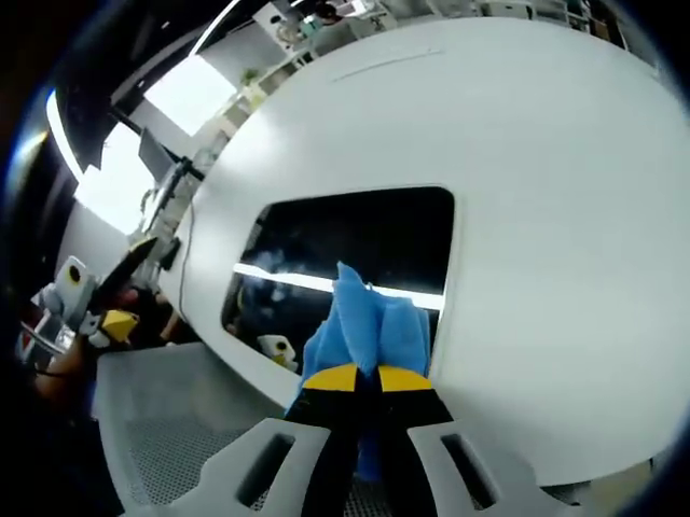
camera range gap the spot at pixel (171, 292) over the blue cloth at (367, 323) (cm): 26.4
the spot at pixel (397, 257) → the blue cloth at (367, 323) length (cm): 5.7
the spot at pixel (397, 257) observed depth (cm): 15.2
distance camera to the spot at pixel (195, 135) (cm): 263.6
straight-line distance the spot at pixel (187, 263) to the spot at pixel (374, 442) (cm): 46.5
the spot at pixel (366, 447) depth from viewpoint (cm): 8.4
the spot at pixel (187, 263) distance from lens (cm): 37.2
